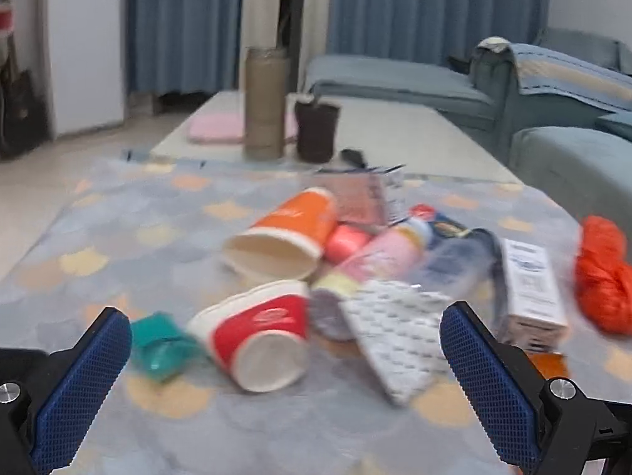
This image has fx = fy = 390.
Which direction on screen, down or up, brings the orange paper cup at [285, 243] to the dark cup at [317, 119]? up
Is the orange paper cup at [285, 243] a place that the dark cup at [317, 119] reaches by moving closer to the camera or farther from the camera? closer
